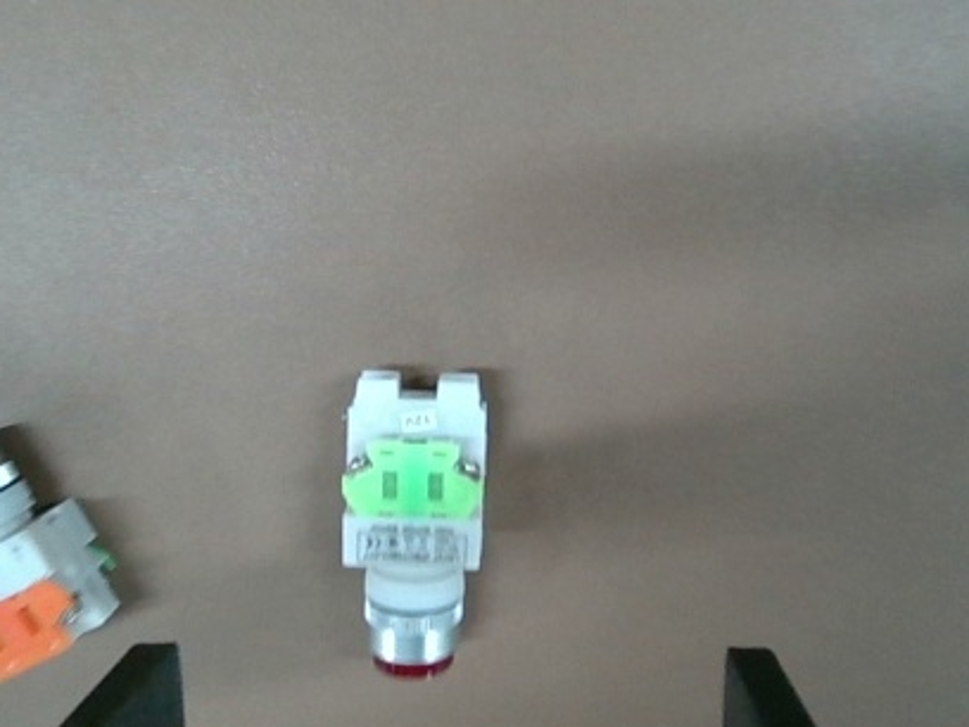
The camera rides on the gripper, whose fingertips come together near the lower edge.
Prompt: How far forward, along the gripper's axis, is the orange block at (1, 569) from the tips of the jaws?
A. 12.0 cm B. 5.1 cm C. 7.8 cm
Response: C

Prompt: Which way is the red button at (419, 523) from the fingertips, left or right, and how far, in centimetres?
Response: left by 1.4 cm

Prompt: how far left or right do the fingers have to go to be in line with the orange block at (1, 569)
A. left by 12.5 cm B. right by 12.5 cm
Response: A

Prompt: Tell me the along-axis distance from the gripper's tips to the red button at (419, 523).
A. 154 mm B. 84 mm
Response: B

